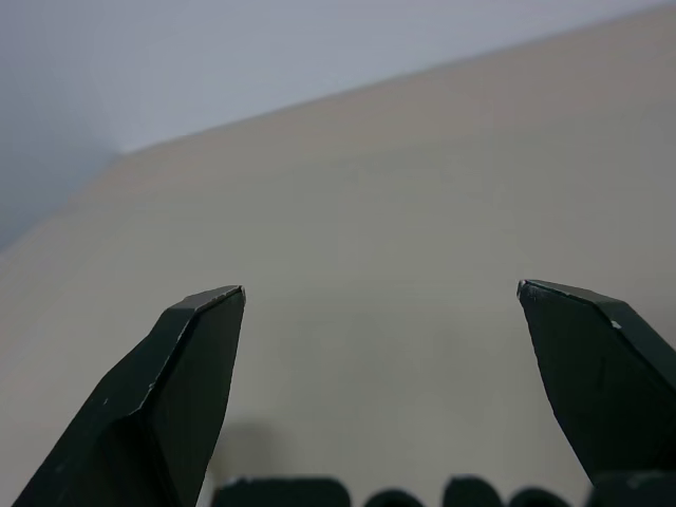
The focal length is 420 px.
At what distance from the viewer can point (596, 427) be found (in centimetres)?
7.4

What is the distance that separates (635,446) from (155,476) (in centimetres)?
7.5

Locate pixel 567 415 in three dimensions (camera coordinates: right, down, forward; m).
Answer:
(0.047, 0.032, 0.082)

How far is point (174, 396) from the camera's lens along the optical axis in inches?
2.53

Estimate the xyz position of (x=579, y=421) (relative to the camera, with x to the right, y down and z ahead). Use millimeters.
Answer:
(47, 32, 79)

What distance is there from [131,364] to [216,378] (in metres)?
0.020

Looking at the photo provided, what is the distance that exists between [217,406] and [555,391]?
7.0 centimetres

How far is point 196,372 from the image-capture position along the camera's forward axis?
0.236 feet

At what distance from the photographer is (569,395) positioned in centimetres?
8.1

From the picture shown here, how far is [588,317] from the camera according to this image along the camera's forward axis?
0.248 ft

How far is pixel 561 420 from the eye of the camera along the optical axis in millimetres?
84

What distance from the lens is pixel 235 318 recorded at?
3.82 inches

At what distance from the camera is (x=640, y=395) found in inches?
2.52

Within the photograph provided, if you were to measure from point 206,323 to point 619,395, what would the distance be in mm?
72

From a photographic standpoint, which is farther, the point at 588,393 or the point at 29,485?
the point at 588,393

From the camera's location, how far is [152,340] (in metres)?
0.069

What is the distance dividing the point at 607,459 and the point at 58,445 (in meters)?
0.086

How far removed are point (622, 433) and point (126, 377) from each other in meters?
0.080

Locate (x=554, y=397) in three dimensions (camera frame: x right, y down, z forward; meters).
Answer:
(0.047, 0.031, 0.087)

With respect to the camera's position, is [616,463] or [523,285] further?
[523,285]

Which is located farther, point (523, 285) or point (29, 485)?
point (523, 285)
